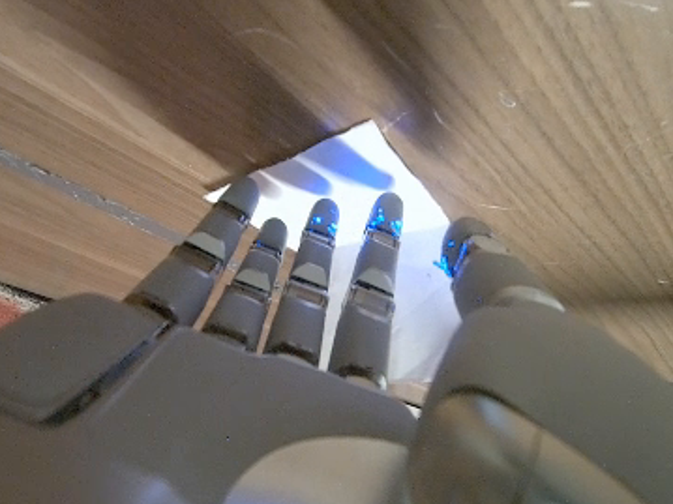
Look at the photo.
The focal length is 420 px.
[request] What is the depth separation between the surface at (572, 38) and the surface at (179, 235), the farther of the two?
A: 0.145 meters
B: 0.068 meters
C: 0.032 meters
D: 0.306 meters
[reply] A: 0.145 meters
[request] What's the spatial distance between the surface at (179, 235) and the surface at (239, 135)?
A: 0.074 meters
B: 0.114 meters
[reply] B: 0.114 meters
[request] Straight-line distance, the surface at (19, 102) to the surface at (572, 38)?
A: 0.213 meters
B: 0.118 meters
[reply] A: 0.213 meters
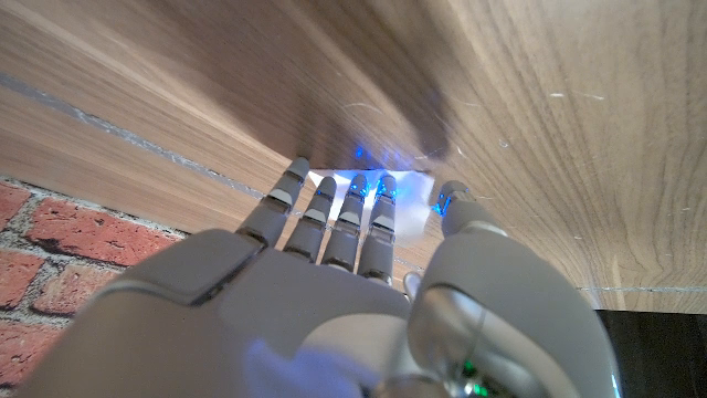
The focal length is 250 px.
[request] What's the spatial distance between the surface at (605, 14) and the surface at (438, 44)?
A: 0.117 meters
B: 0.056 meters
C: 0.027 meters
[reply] B: 0.056 meters
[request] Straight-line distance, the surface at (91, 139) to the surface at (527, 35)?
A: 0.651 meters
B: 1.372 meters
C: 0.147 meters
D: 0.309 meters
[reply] D: 0.309 meters
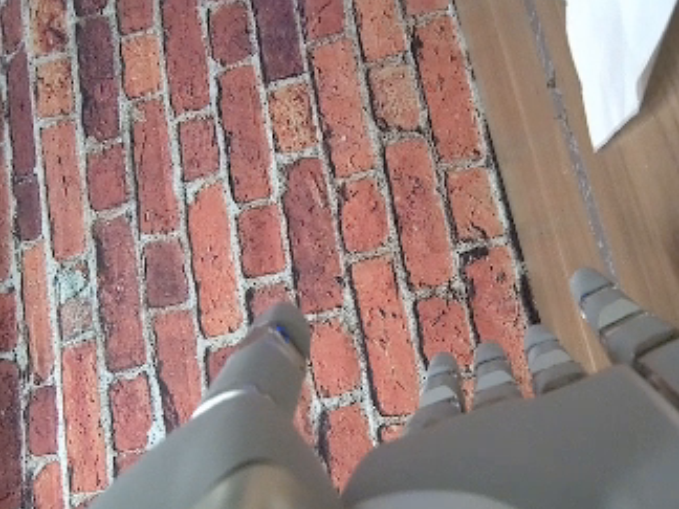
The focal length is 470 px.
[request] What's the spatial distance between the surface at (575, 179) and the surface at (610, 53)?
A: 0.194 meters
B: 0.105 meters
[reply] B: 0.105 meters
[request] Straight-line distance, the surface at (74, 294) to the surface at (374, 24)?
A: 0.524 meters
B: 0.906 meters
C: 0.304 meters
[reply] A: 0.524 meters
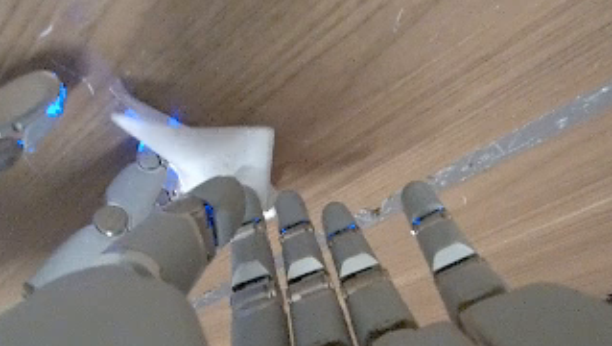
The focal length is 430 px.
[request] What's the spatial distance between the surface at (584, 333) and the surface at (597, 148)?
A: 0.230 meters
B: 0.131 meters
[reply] A: 0.230 meters
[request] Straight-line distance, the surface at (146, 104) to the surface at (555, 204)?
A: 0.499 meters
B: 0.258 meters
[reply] B: 0.258 meters
